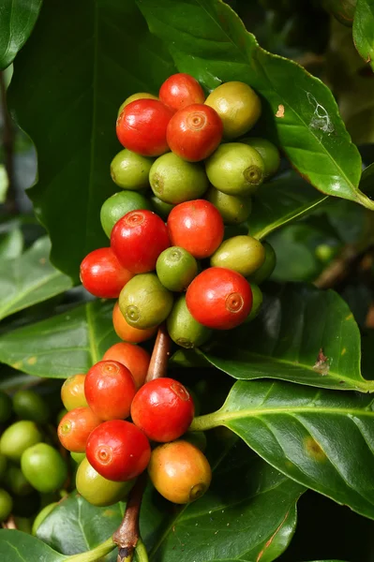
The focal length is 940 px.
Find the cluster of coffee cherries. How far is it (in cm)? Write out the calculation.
Position in the image: (191, 209)
Edges: (171, 336), (199, 83)
Apparent size = √((199 − 171)² + (336 − 83)²) = 255 px
Real size ≈ 5.9 cm
Distance = focal length × real size ÷ apparent size = 940 × 5.9 ÷ 255 = 21.7 cm
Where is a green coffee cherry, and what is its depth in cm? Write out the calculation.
Position in the image: (177, 179)
Edges: (150, 172), (207, 187)
Apparent size = √((207 − 150)² + (187 − 172)²) = 59 px
Real size ≈ 1.4 cm
Distance = focal length × real size ÷ apparent size = 940 × 1.4 ÷ 59 = 22.3 cm
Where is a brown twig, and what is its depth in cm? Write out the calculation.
Position in the image: (159, 355)
Edges: (152, 379), (164, 324)
Apparent size = √((164 − 152)² + (379 − 324)²) = 56 px
Real size ≈ 1.3 cm
Distance = focal length × real size ÷ apparent size = 940 × 1.3 ÷ 56 = 21.8 cm
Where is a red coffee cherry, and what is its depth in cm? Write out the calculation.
Position in the image: (219, 298)
Edges: (186, 293), (251, 303)
Apparent size = √((251 − 186)² + (303 − 293)²) = 66 px
Real size ≈ 1.5 cm
Distance = focal length × real size ÷ apparent size = 940 × 1.5 ÷ 66 = 21.4 cm
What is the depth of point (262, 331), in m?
0.241
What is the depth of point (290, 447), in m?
0.210
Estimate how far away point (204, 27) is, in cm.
22.1
